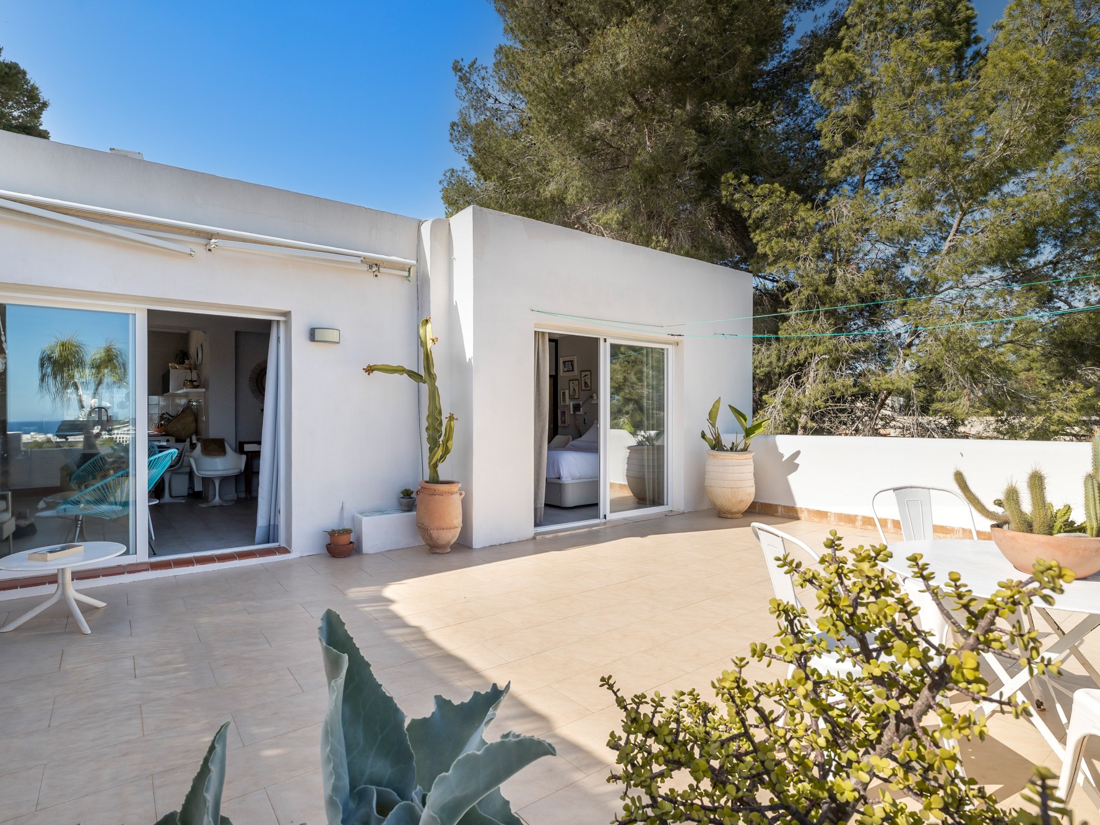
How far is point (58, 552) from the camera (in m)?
3.496
